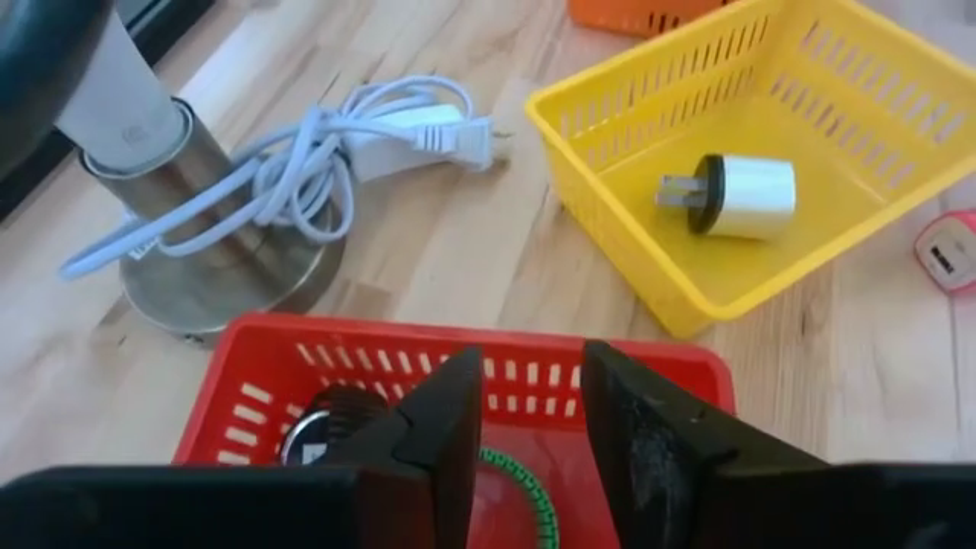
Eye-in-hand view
Seen from the hand camera, aiming at the white cylindrical plug adapter at (743, 195) calls for a shift up.
The gripper-frame move from the fingertips to the red slotted plastic basket at (261, 398) is 9 centimetres to the left, 4 centimetres down and 4 centimetres forward.
The approach depth from the fingertips to the white cylindrical plug adapter at (743, 195) is about 10 centimetres.
Seen from the wrist camera, the white cylindrical plug adapter at (743, 195) is offset from the fingertips by 9 centimetres to the right.
